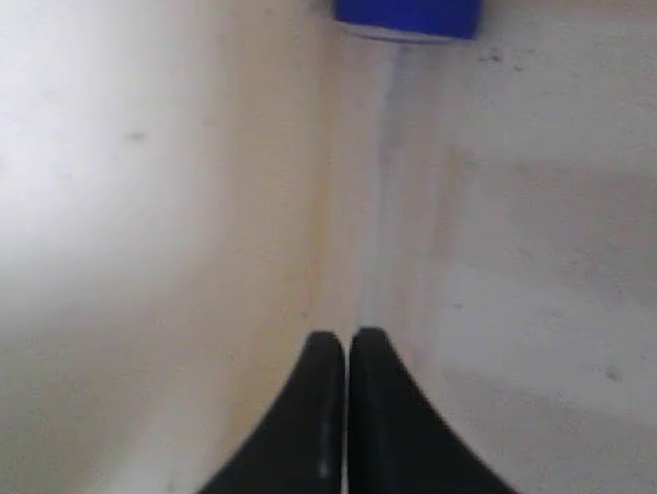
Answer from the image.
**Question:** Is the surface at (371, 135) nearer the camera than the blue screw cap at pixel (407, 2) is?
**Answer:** No

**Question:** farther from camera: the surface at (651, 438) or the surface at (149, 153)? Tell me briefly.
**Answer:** Farther: the surface at (651, 438)

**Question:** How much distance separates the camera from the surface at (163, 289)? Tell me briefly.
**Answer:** 148 millimeters or so.

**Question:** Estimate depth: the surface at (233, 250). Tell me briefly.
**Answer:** Roughly 167 millimeters.

